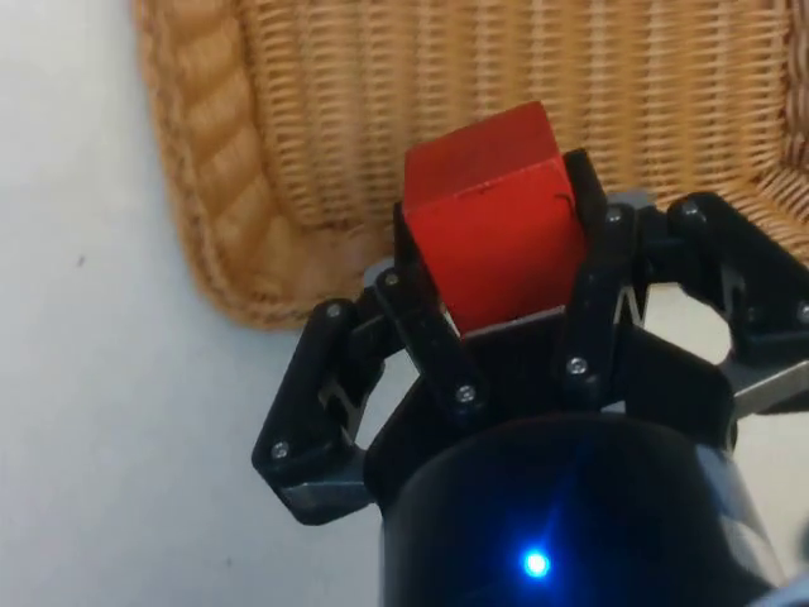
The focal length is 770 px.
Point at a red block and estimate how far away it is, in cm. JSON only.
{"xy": [510, 221], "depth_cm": 19.0}
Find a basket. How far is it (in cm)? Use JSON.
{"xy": [291, 104], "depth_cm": 34.5}
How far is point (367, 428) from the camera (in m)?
0.421
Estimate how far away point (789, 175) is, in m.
0.359
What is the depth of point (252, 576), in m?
0.448
